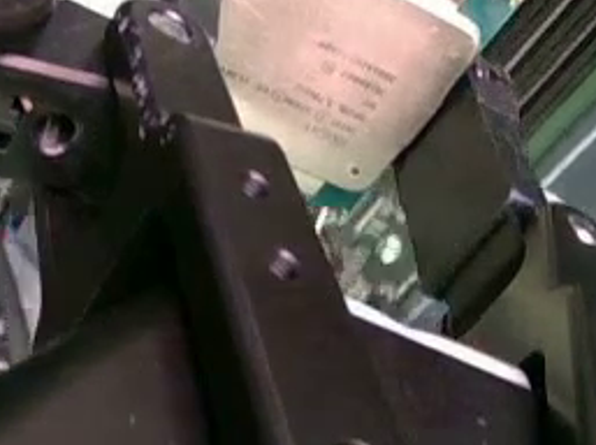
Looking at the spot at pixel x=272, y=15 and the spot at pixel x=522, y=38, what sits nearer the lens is the spot at pixel x=272, y=15.
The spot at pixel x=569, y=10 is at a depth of 22.6 centimetres.
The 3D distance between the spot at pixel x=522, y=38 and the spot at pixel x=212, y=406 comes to 18.1 centimetres.
